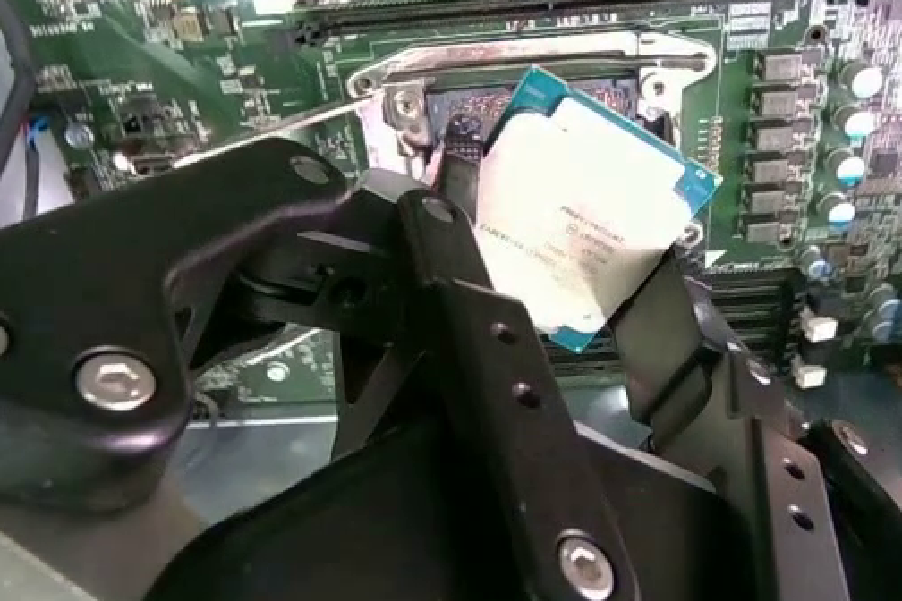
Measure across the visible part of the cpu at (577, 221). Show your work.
True span ≈ 4.3 cm
Edges: (482, 160), (652, 269)
Span in pixels = sqrt((652 - 482)^2 + (269 - 160)^2) = 202 px
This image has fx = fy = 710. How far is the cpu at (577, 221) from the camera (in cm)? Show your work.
Distance from the camera = focal length * true span / span in pixels = 710 * 4.3 / 202 = 15.1 cm
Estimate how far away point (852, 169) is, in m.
0.21
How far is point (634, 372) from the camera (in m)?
0.14
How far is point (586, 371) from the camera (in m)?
0.25
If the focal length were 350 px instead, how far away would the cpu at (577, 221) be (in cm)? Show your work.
Distance from the camera = focal length * true span / span in pixels = 350 * 4.3 / 202 = 7.5 cm
